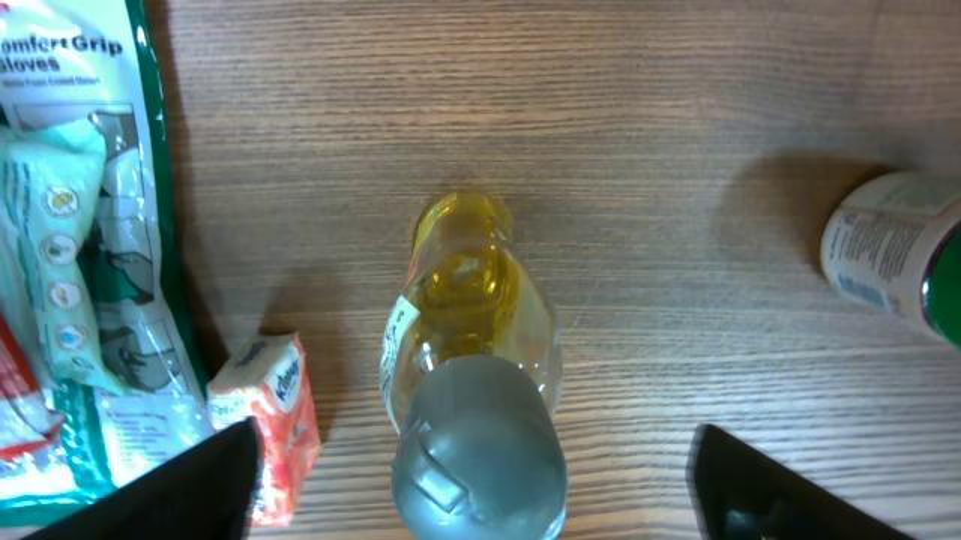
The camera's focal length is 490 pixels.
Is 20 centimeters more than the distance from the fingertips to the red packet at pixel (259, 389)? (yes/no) Yes.
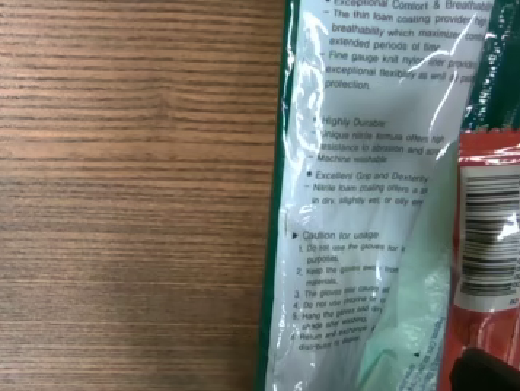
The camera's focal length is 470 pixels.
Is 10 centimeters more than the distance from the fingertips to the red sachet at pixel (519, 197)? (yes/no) Yes.
